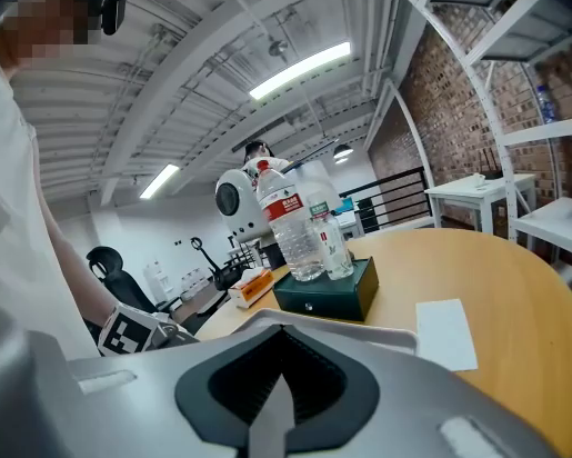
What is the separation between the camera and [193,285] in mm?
3493

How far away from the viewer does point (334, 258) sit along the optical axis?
0.354m

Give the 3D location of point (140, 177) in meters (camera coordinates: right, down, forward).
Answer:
(-3.078, -1.167, 2.883)

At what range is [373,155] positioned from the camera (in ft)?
15.651

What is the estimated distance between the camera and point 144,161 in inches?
99.81

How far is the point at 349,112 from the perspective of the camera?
3558 mm

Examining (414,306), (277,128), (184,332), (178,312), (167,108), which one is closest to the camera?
(184,332)

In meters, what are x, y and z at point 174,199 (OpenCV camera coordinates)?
(-2.927, -0.826, 3.988)

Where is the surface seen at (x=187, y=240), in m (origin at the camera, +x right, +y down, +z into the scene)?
(-2.505, 0.260, 3.902)

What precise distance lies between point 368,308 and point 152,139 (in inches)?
133.31

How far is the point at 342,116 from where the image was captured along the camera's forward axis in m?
3.612

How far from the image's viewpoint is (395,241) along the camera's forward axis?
586 mm

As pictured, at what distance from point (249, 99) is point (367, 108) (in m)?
2.833

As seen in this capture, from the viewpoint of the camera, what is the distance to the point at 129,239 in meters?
2.764

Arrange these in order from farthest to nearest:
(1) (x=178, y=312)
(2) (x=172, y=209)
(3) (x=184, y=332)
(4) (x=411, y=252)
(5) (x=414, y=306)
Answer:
(2) (x=172, y=209) > (1) (x=178, y=312) > (4) (x=411, y=252) > (5) (x=414, y=306) > (3) (x=184, y=332)

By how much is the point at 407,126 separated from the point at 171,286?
5.605 metres

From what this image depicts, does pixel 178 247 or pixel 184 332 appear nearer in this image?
pixel 184 332

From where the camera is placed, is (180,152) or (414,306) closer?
(414,306)

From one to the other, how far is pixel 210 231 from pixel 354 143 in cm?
510.1

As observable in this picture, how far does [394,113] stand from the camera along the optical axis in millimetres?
2625

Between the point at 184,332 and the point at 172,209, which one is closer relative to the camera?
the point at 184,332

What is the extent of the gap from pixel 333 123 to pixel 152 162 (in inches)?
159.64

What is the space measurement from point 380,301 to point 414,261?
0.633 feet
